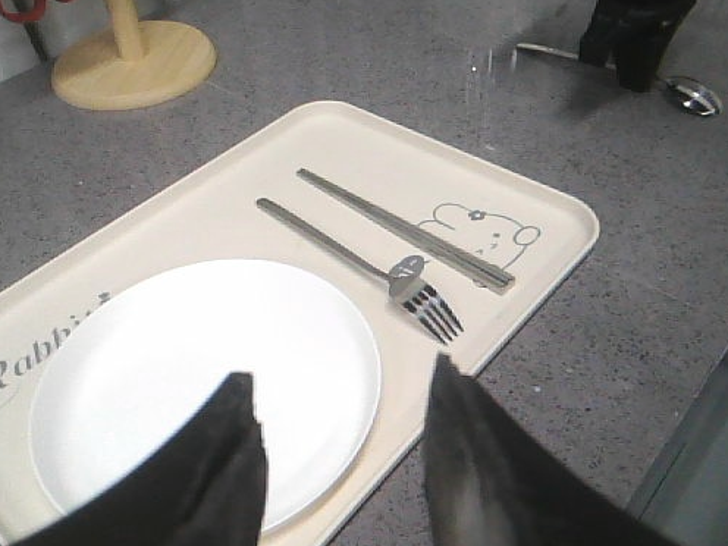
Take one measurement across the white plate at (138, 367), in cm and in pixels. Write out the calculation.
Actual span ≈ 18.0 cm
Edge pixels: (42, 377), (376, 403)
Span in pixels = sqrt((376 - 42)^2 + (403 - 377)^2) = 335 px
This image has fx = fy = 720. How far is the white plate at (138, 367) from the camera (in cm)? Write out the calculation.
Depth = focal length * actual span / span in pixels = 720 * 18.0 / 335 = 38.7 cm
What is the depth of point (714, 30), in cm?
65.8
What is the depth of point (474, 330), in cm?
41.9
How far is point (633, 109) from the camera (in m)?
0.58
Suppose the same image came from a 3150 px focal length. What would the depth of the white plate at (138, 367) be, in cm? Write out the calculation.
Depth = focal length * actual span / span in pixels = 3150 * 18.0 / 335 = 169.3 cm
